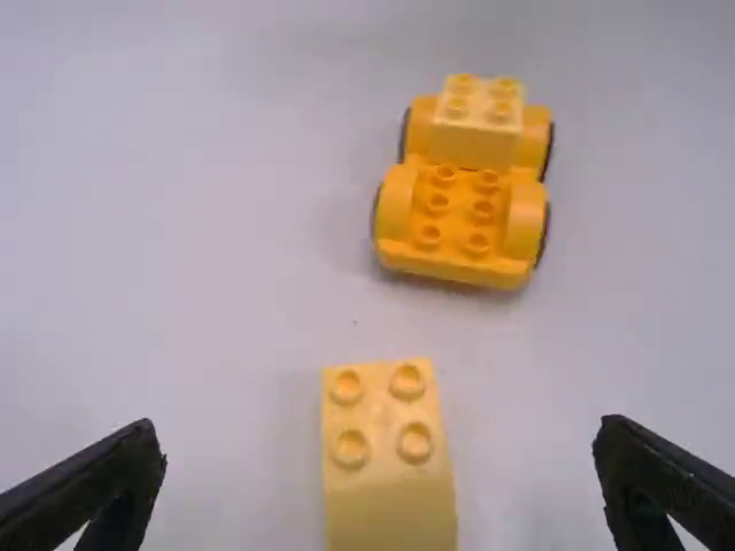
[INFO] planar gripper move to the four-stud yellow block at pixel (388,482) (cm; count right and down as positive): [+0, +2]
